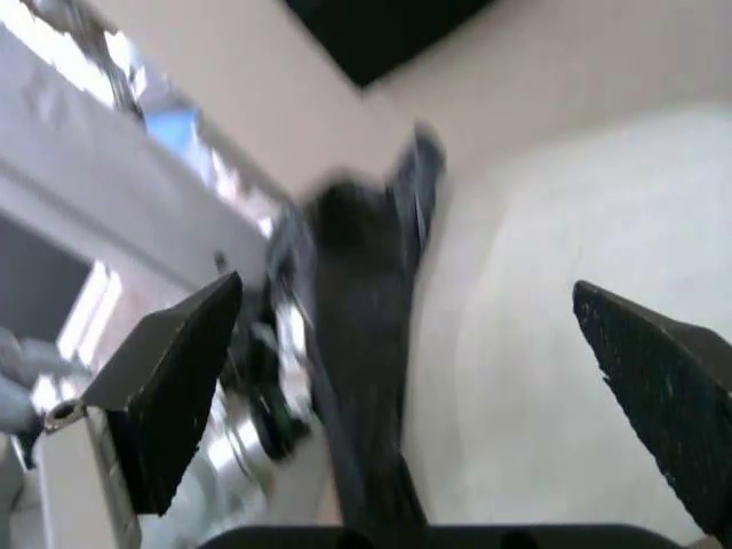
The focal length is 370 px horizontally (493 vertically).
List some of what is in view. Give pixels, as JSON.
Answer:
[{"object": "bag", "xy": [356, 292]}]

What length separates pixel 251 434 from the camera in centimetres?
37.8

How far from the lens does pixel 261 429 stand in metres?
0.38
